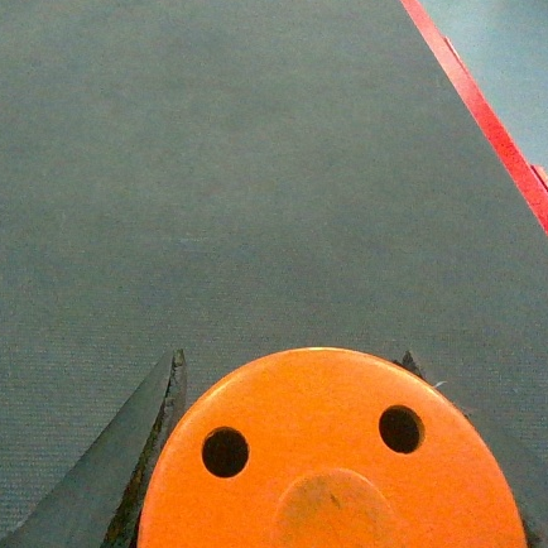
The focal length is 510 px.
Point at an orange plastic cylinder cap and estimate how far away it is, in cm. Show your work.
Pixel: (331, 462)
Endpoints: (164, 447), (488, 447)
Size in pixels = 488 - 164 = 324 px
True size ≈ 4.4 cm
Depth = focal length × true size / size in pixels = 510 × 4.4 / 324 = 6.9 cm
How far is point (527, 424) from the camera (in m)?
0.270
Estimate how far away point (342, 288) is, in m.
0.323
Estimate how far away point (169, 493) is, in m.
0.064
